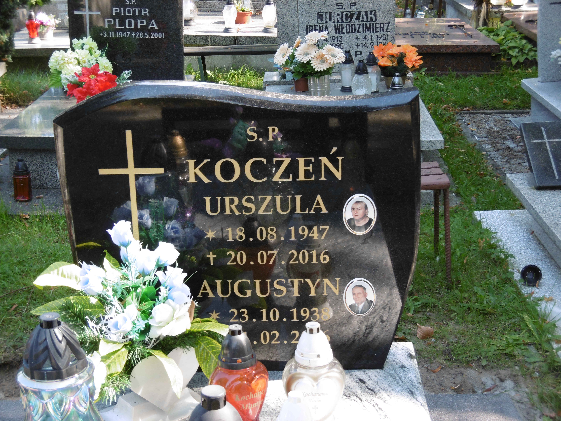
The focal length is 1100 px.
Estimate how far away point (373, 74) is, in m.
5.979
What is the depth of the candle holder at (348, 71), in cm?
674.8
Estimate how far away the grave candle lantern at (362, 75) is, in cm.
595.5
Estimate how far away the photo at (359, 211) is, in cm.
261.4
